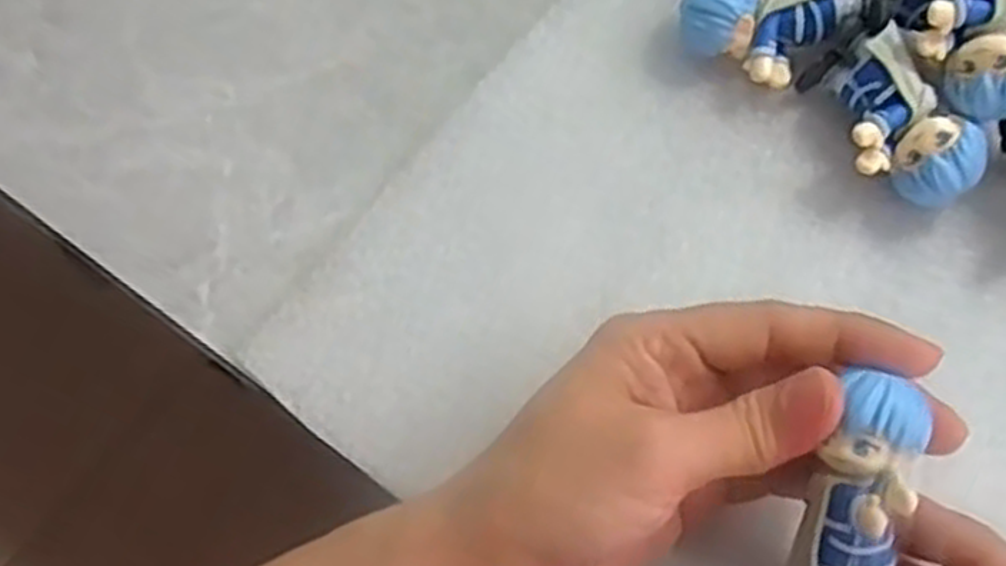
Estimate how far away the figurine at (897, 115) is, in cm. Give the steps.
Opposite edges: (849, 50), (968, 193)
Real size ≈ 5.9 cm
Size in pixels = √((968 − 849)² + (193 − 50)²) = 186 px
Focal length ≈ 1040 px
Distance from the camera = focal length × real size / size in pixels = 1040 × 5.9 / 186 = 33.0 cm
